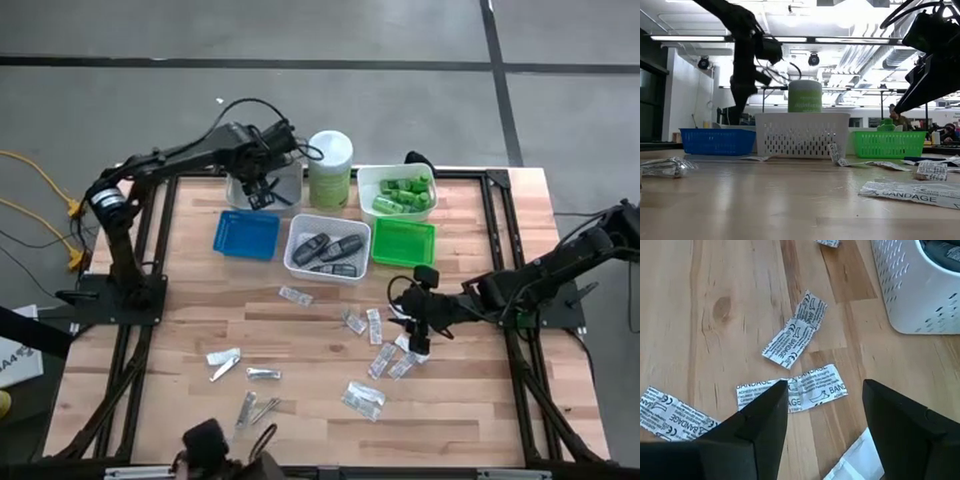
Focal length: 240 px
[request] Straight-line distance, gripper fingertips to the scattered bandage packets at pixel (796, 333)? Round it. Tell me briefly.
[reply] My estimate: 11 cm.
